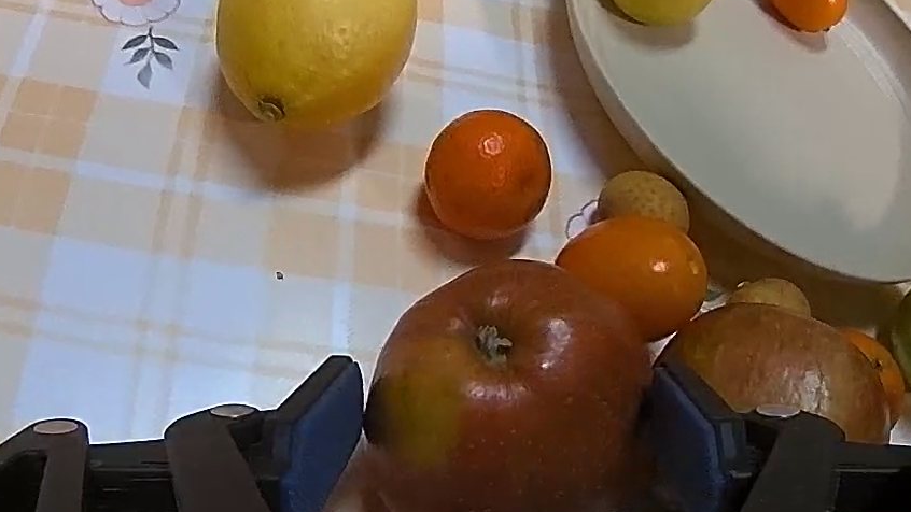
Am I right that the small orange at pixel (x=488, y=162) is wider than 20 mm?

Yep

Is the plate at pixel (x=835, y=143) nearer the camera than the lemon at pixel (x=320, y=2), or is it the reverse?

the lemon

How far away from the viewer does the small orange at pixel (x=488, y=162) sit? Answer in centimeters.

Roughly 21.1 cm.

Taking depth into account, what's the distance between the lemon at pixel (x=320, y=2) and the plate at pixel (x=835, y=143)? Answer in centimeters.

Approximately 21.8 cm.

